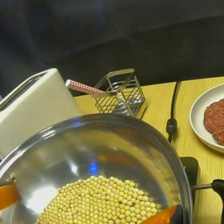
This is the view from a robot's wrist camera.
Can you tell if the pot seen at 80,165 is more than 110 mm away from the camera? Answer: yes
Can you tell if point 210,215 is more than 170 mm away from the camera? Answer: yes
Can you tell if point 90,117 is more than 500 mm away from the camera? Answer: no
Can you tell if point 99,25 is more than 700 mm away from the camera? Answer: no
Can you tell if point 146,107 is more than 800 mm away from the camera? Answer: no
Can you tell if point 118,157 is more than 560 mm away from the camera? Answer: no
